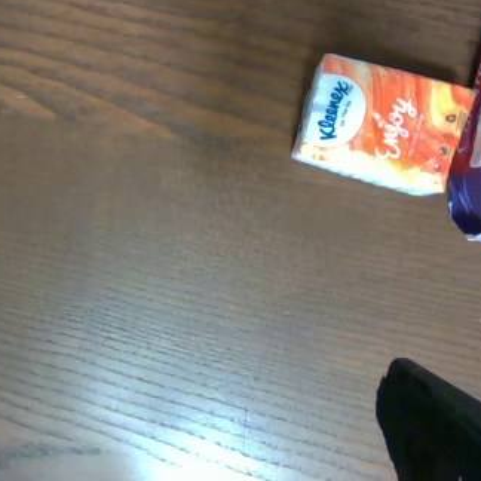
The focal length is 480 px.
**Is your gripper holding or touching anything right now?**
No, nothing can be seen held or touched by the gripper.

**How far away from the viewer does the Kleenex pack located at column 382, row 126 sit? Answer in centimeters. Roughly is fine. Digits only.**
23

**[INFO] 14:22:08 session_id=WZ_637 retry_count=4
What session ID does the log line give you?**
The session ID is WZ_637.

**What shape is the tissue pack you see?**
Roughly rectangular

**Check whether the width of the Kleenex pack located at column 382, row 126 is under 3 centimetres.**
No.

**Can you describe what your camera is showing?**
A wooden surface with an orange and white Kleenex tissue pack near the top right, part of a purple package beside it, and a dark rounded object at the lower right edge.

